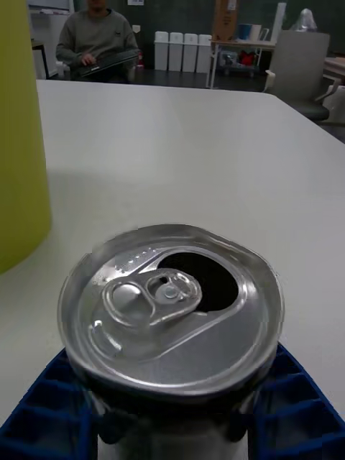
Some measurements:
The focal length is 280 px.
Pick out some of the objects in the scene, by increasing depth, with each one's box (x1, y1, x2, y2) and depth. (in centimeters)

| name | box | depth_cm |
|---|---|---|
| yellow cylinder | [0, 0, 51, 273] | 20.7 |
| black laptop | [78, 50, 139, 78] | 190.0 |
| gray office chair | [264, 31, 341, 121] | 220.9 |
| clear plastic bag | [291, 9, 317, 32] | 338.9 |
| brown cardboard box | [213, 0, 239, 42] | 369.2 |
| blue cup | [238, 24, 252, 40] | 396.8 |
| white trash bin | [169, 32, 183, 71] | 477.7 |
| white trash bin | [183, 33, 198, 73] | 477.7 |
| white trash bin | [155, 31, 169, 70] | 477.8 |
| white trash bin | [196, 34, 212, 73] | 490.7 |

